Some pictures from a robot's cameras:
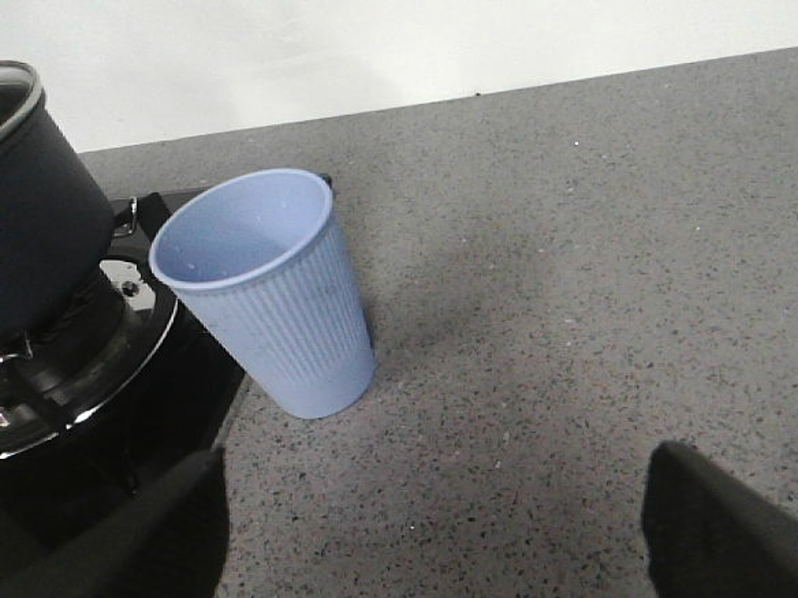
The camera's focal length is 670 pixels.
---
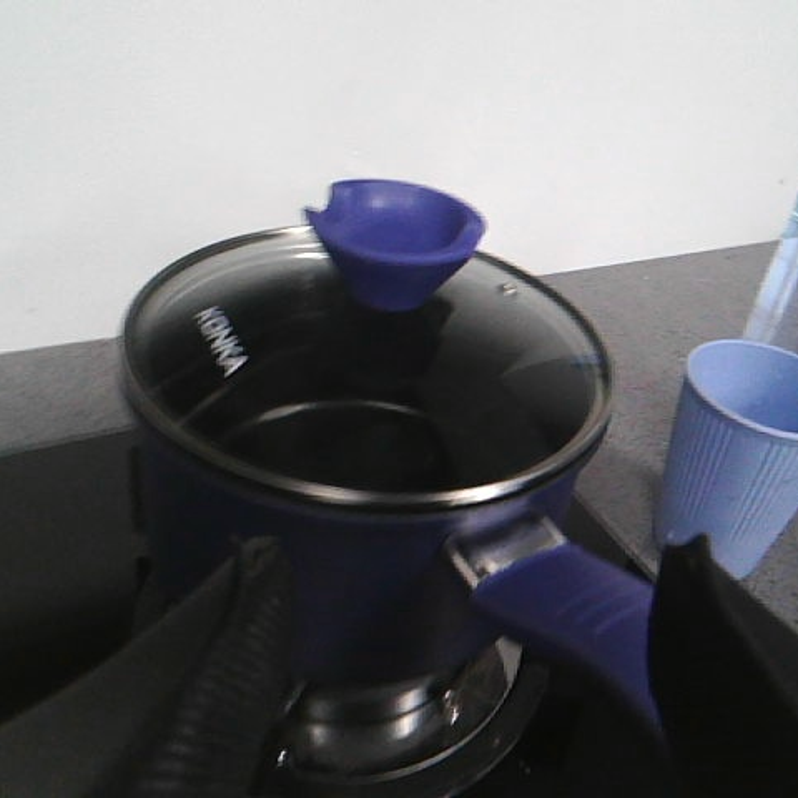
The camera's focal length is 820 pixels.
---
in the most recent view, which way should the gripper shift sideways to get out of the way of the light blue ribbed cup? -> Left.
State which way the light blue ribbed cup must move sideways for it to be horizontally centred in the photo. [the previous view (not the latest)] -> Right.
